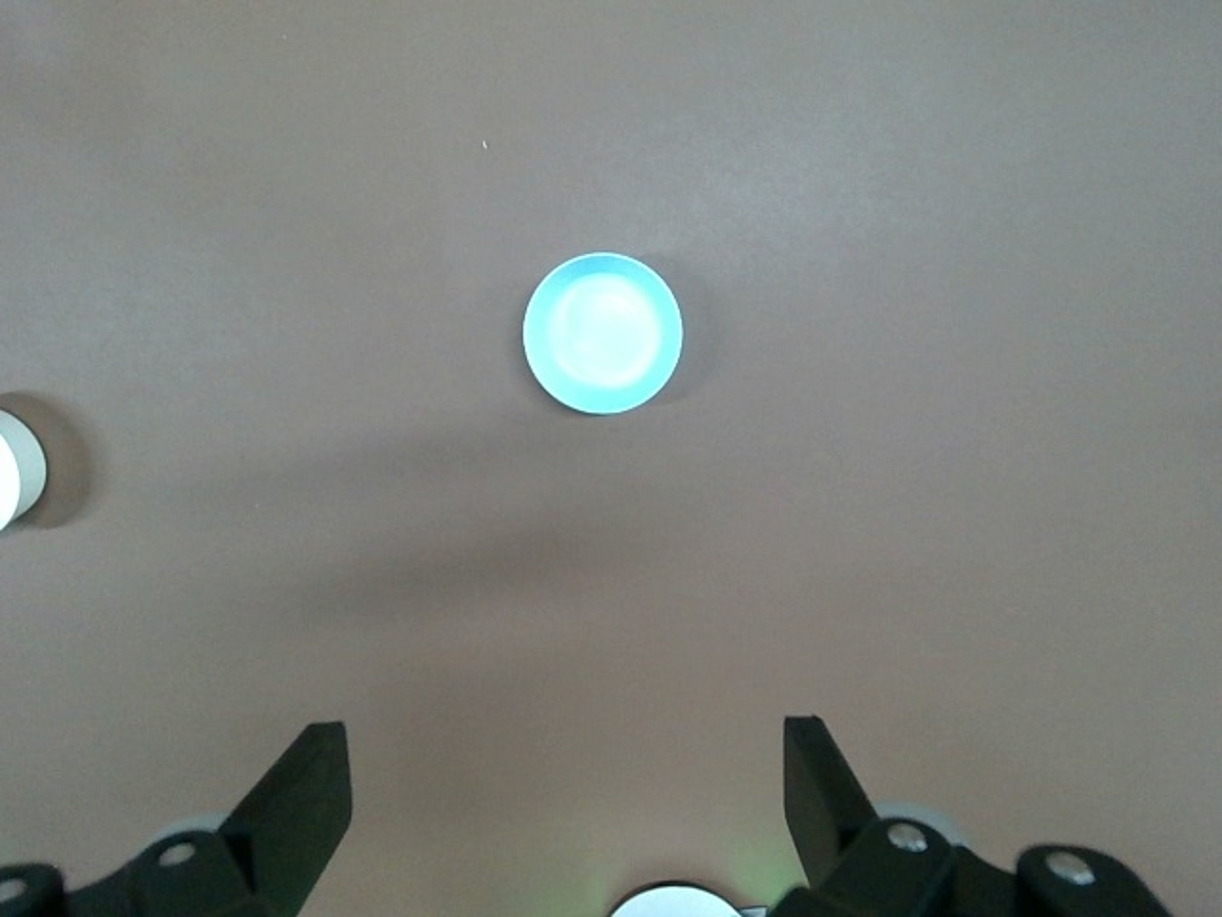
The breadth of the light blue bowl at [604, 323] is about 122 millimetres.
